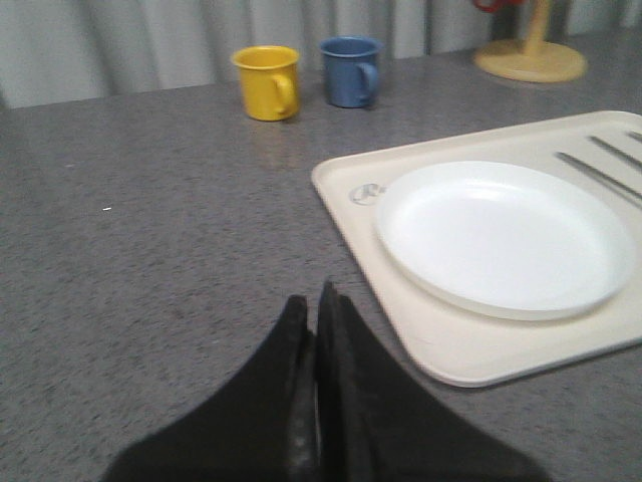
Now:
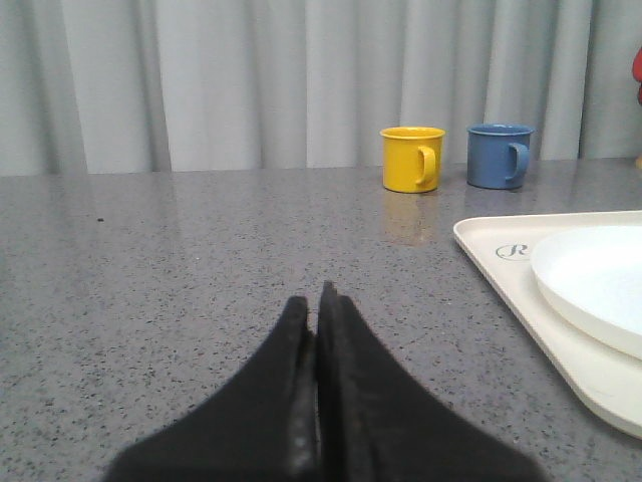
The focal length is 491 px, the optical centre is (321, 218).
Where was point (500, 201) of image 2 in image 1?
[355, 124]
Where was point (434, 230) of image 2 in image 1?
[298, 172]
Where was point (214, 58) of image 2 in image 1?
out of view
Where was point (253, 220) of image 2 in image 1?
[115, 179]
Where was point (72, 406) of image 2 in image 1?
out of view
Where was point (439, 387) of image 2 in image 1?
hidden
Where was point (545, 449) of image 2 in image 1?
hidden
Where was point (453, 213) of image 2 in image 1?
[314, 146]
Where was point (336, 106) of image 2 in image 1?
[184, 19]
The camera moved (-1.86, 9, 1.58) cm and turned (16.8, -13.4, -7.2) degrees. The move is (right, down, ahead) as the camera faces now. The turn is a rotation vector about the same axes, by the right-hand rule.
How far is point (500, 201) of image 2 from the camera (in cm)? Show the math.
Match in image 1: (355, 124)
Lens distortion: small
Corrected for the turn = (355, 124) rotated by (-16.8, 13.4, 7.2) degrees = (477, 281)
Parallax in y = 281 - 201 = 80 px
Pixels from centre = 281 - 218 = 63 px
Depth = (focal length × move down - pixels from centre × move ahead) / parallax = (491 × 9 - 63 × 1.58) / 80 = (4419 - 99.54) / 80 = 4319.46 / 80 = 54.0 cm
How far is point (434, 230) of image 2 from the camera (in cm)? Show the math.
Match in image 1: (298, 172)
Lens distortion: small
Corrected for the turn = (298, 172) rotated by (-16.8, 13.4, 7.2) degrees = (412, 323)
Parallax in y = 323 - 230 = 93 px
Pixels from centre = 323 - 218 = 105 px
Depth = (focal length × move down - pixels from centre × move ahead) / parallax = (491 × 9 - 105 × 1.58) / 93 = (4419 - 165.9) / 93 = 4253.1 / 93 = 45.7 cm
